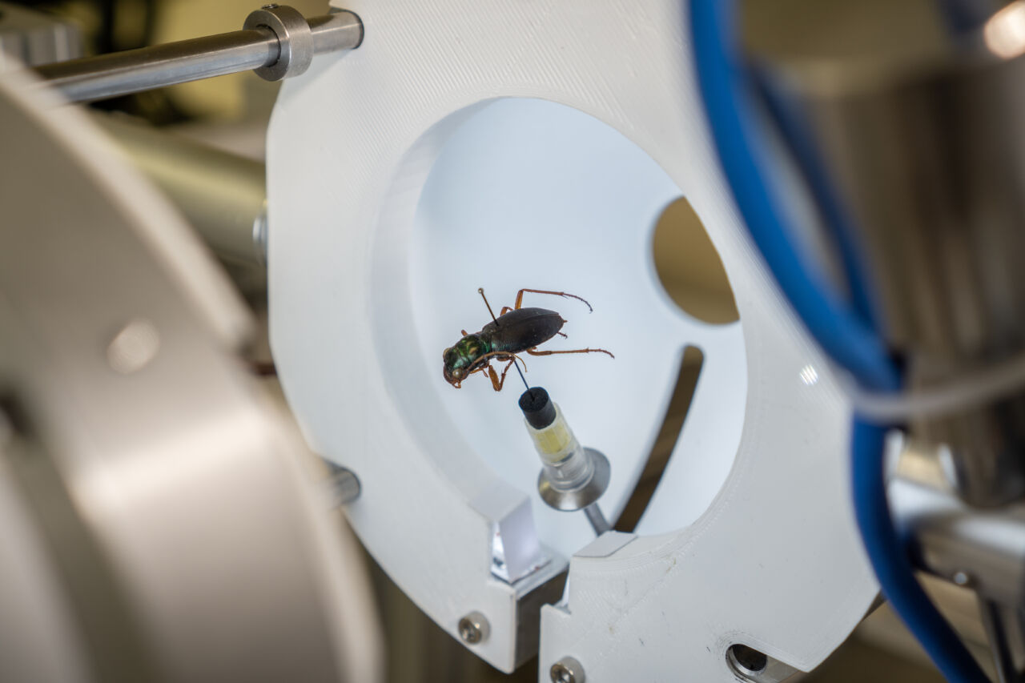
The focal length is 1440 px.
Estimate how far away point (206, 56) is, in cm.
19.3
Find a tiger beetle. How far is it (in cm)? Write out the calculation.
Position in the image: (508, 340)
Edges: (444, 369), (589, 303)
Size in pixels = √((589 - 444)² + (369 - 303)²) = 159 px
Actual size ≈ 2.4 cm
Distance = focal length · actual size / size in pixels = 1440 · 2.4 / 159 = 21.7 cm
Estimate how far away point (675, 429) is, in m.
0.243
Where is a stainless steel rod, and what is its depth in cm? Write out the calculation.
Position in the image: (190, 61)
Edges: (48, 82), (362, 26)
Size in pixels = √((362 - 48)² + (82 - 26)²) = 319 px
Actual size ≈ 4.2 cm
Distance = focal length · actual size / size in pixels = 1440 · 4.2 / 319 = 19.0 cm
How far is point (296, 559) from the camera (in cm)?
13.0
